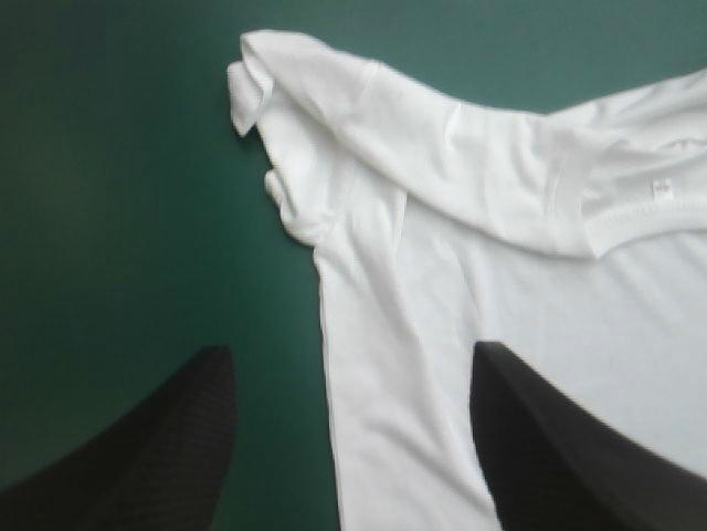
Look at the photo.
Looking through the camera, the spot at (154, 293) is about 378 millimeters away.
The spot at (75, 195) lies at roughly 396 millimeters from the camera.
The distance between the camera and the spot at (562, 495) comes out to 74 millimeters.
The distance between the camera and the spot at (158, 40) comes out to 435 millimeters.
